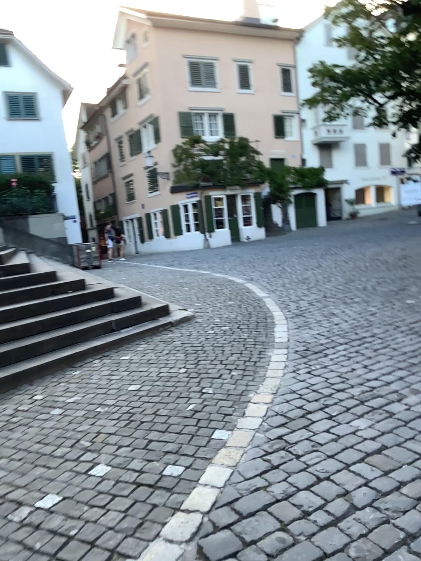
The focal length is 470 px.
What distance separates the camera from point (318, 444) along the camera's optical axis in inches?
104

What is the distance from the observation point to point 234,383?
379cm

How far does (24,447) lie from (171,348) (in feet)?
6.89

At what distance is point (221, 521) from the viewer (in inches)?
82.1

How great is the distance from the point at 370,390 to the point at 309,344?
1.35m

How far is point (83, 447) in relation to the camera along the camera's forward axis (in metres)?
2.90

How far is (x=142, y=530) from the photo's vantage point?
6.79 feet

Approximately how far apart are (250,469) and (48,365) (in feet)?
9.08

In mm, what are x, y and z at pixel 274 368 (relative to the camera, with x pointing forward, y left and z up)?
(4059, -563, -819)

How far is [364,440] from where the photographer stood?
8.56 ft

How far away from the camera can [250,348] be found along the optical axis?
468 centimetres

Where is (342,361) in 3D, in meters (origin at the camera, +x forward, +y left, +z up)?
(3.98, -1.13, -0.75)

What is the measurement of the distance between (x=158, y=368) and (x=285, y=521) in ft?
7.97

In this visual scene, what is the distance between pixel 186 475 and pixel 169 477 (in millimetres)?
94

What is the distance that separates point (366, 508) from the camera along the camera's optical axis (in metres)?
2.04

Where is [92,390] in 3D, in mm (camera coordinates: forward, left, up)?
(3879, 979, -965)

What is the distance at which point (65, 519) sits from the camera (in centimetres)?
219
